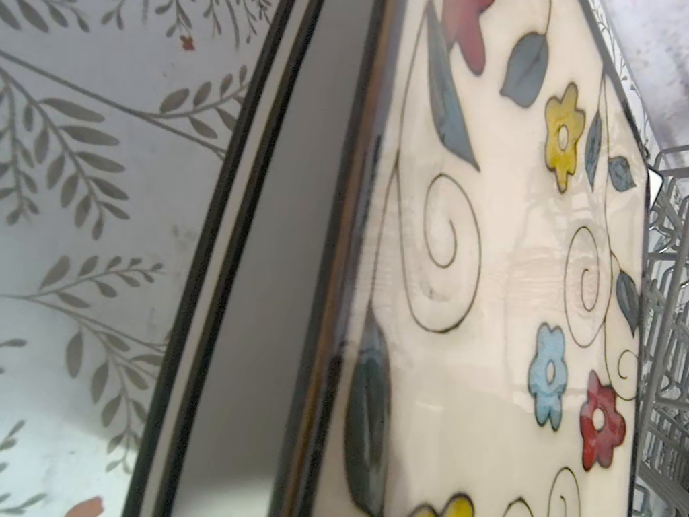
Input: Give me the range from the camera to pixel (x=344, y=491).
Output: ~74 millimeters.
Input: From pixel (x=344, y=491), how far is pixel (x=286, y=478)?
Output: ~11 millimeters.
Input: How much is the distance from pixel (x=94, y=137) to pixel (x=164, y=49)?
Output: ~31 millimeters.
Input: What depth does the camera see pixel (x=94, y=137) at?
Output: ~119 millimeters.
Input: How far off is pixel (x=164, y=49) from whoever took this picture?
Output: ~130 millimeters.
Input: which is nearer, pixel (x=286, y=478) or pixel (x=492, y=53)
Output: Pixel (x=286, y=478).
Input: In this picture, how far from the camera is pixel (x=483, y=303)?
Output: ~124 millimeters.
Input: how far away is pixel (x=17, y=137) from pixel (x=492, y=53)
Output: ~123 millimeters.
